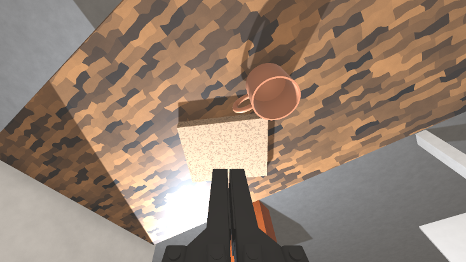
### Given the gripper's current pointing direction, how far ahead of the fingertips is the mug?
29.9 centimeters

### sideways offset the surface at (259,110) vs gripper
right by 7.4 centimeters

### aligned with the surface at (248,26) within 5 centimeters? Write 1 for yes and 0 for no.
0

